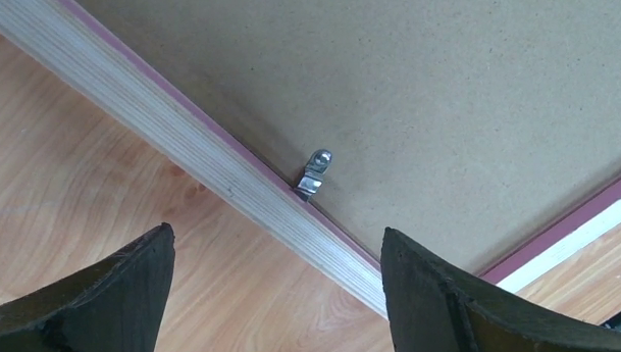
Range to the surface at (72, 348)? 71 millimeters
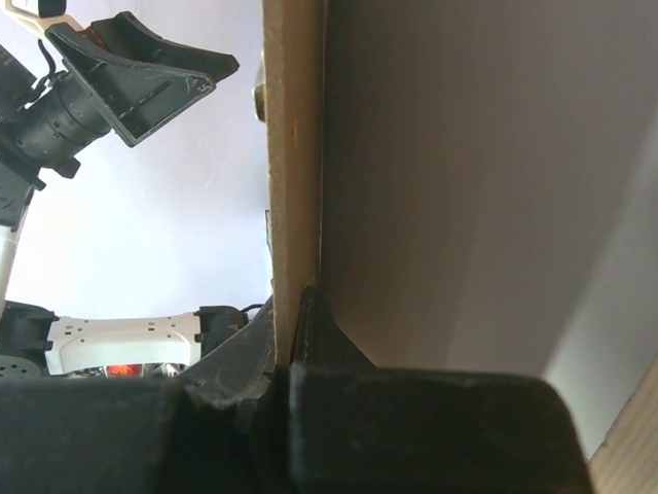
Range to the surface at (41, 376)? 531 millimeters
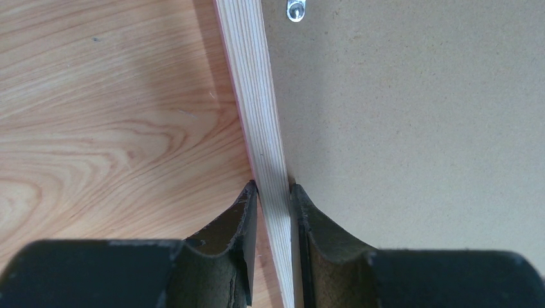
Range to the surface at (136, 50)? 111 millimeters
